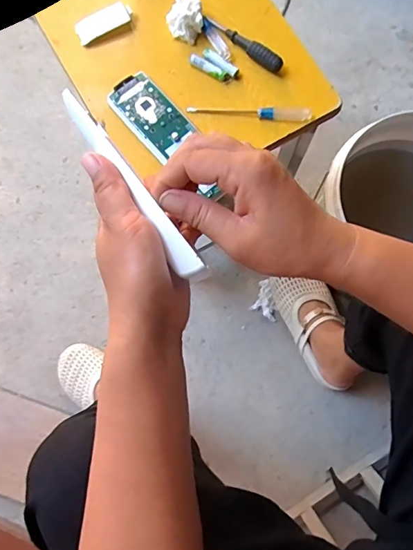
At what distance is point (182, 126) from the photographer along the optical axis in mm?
430

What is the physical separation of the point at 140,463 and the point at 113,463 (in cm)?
1.7

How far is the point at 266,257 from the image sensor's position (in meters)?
0.27

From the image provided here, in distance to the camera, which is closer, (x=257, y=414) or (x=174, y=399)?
(x=174, y=399)

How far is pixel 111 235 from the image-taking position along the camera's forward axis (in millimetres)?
272

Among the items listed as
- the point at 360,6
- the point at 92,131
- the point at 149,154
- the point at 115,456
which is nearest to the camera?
the point at 115,456

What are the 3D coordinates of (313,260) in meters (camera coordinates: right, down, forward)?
(0.067, -0.009, 0.270)

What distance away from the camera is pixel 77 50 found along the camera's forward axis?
18.04 inches

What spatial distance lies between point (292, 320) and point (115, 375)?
0.58 meters

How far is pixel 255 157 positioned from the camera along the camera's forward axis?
0.26 meters

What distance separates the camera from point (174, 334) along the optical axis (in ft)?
0.94

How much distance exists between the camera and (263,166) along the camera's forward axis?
0.856 ft

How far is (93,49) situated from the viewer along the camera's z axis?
1.510 feet

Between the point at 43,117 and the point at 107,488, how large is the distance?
0.87m

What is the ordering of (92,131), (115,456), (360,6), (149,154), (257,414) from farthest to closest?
1. (360,6)
2. (257,414)
3. (149,154)
4. (92,131)
5. (115,456)

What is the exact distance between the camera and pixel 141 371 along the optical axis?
0.877 feet

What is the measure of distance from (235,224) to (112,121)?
0.787 feet

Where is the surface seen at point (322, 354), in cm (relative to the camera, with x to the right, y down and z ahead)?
(20.1, 13.8, 74.8)

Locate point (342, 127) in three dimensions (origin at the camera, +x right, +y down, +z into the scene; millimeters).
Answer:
(285, -309, 905)

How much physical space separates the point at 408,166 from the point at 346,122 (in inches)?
7.90

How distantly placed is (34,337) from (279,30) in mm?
675

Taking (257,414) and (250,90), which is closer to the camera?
(250,90)

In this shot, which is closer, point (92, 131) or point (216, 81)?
point (92, 131)
